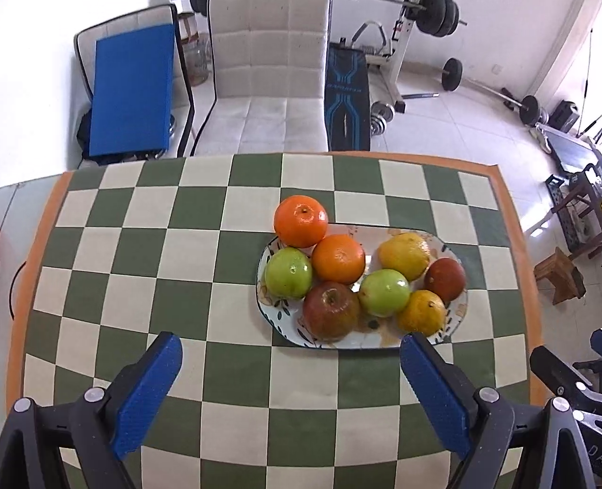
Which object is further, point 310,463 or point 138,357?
point 138,357

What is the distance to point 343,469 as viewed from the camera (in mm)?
260

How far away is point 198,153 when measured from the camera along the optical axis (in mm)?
811

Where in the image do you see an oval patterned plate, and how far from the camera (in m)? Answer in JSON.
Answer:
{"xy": [458, 309], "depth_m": 0.329}

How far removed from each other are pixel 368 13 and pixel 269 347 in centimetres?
206.0

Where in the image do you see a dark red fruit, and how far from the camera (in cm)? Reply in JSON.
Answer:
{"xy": [444, 279], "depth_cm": 31.1}

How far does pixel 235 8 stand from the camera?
660 millimetres

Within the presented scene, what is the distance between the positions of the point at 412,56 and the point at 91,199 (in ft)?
7.541

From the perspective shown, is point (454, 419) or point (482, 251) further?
point (482, 251)

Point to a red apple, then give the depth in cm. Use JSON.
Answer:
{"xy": [331, 310], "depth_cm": 28.1}

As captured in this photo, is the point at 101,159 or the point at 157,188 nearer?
the point at 157,188

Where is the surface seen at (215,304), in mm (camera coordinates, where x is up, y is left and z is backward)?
(-73, 104, -337)

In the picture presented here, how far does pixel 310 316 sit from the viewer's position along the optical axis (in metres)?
0.286

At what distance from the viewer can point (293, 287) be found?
304 millimetres

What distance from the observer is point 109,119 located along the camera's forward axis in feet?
2.340

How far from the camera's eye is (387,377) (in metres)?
0.311

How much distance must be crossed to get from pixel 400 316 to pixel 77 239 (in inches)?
18.69

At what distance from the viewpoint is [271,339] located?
324mm

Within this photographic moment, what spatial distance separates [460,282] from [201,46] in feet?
6.409

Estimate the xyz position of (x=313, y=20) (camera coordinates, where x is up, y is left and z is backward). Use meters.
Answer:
(0.698, -0.046, -0.704)

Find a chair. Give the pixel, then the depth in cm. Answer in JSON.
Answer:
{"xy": [268, 73], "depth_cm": 86.9}
